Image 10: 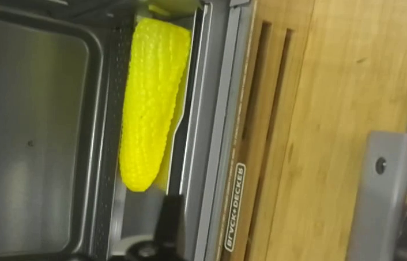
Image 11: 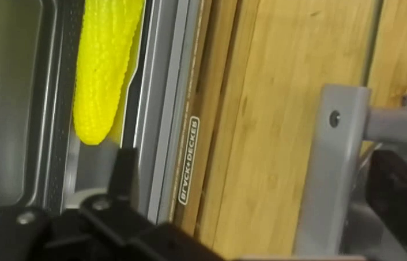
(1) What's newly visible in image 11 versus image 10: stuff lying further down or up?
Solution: down
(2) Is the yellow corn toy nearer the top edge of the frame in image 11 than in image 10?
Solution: yes
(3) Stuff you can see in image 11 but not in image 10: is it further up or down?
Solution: down
